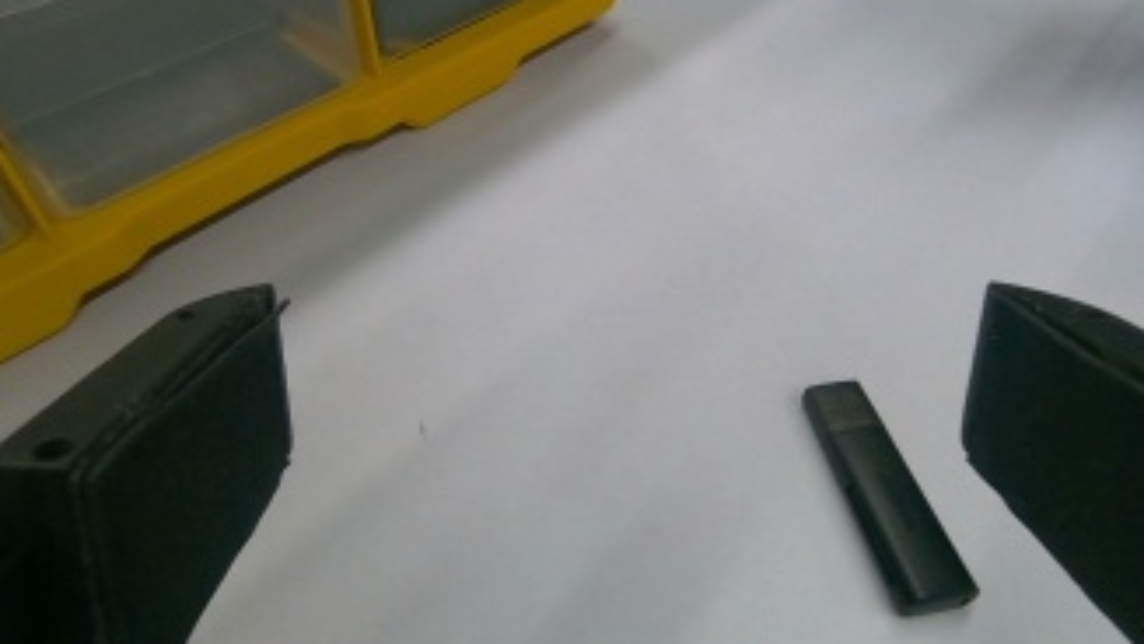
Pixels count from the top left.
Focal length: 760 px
How far does the black USB stick extend at its longest? Use metres.
=> 0.060 m
